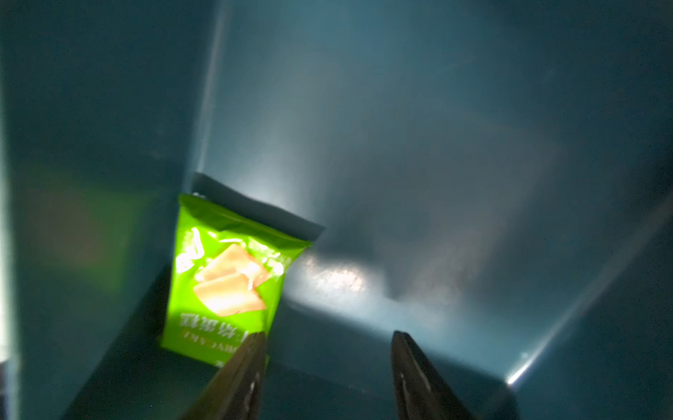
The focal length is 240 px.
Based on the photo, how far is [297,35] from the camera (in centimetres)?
9.2

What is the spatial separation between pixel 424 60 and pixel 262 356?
122 mm

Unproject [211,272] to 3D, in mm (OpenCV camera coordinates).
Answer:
(-60, 28, 114)

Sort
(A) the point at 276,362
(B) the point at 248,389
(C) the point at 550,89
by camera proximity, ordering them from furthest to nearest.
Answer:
(A) the point at 276,362
(C) the point at 550,89
(B) the point at 248,389

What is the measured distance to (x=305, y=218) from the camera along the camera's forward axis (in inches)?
4.79

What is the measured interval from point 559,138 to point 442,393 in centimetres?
10.8

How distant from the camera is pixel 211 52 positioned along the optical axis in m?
0.094

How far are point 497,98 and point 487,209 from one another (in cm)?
4.6

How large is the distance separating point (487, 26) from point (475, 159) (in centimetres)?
4.7

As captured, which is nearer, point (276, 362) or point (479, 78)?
point (479, 78)

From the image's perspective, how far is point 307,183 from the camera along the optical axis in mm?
113

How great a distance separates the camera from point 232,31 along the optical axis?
92mm

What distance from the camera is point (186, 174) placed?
4.47 inches

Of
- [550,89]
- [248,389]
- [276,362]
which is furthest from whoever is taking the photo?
[276,362]

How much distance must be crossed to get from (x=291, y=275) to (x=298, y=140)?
0.229ft

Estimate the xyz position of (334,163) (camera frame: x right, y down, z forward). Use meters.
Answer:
(-0.001, -0.020, 0.108)

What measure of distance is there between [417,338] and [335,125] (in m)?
0.126

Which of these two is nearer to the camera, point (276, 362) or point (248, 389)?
point (248, 389)

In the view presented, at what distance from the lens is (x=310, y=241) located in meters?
0.127

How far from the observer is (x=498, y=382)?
0.506ft

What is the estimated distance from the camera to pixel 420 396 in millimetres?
69

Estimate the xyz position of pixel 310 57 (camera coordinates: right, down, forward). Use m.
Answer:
(-0.010, -0.056, 0.094)
